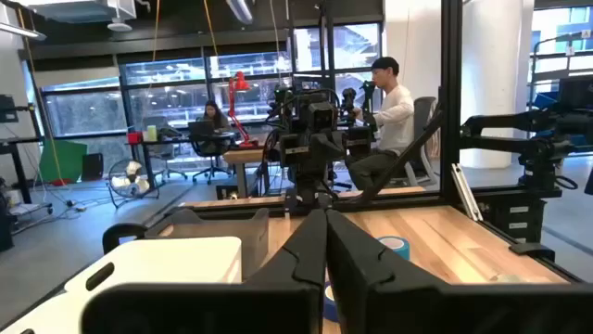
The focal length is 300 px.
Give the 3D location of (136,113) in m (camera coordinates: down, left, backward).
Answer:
(-0.842, 2.414, -4.451)

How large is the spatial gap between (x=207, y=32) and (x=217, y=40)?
0.175 m

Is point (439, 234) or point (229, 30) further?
point (229, 30)

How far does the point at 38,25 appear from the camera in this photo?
419.0cm

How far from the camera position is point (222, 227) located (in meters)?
0.619

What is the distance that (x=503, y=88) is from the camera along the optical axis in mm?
3410

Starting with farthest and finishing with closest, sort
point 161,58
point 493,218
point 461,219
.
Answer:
point 161,58 → point 493,218 → point 461,219

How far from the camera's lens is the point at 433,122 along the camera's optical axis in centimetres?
71.9

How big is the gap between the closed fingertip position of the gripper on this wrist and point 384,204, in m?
0.689

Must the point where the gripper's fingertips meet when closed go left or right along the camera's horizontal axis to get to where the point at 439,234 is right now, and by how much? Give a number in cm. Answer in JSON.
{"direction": "right", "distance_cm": 27.7}

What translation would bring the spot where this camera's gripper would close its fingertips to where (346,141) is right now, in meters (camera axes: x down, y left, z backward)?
(-0.078, -0.090, -0.514)

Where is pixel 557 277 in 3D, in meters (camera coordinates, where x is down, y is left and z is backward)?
(0.158, -0.381, -0.437)

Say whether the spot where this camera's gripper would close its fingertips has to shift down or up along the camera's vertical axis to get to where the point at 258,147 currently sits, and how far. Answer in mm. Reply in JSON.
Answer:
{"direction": "up", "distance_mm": 185}

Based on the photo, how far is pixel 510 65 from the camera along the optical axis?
3352 mm

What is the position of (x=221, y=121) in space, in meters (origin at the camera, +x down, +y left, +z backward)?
(-0.635, 0.992, -3.890)

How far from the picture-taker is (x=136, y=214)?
11.291 ft

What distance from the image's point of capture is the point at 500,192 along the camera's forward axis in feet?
2.487

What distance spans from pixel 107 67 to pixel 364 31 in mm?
3720

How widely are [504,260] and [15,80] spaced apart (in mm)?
5493

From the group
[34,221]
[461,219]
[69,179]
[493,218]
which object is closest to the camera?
[461,219]

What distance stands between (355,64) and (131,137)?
317.2 centimetres

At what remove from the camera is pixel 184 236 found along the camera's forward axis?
0.609 meters

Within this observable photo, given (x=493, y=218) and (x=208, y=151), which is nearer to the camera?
(x=493, y=218)

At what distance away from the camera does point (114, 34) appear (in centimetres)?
422.7

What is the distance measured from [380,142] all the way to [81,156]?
4.061m

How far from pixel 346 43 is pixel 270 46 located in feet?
3.544

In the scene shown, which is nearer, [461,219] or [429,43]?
[461,219]
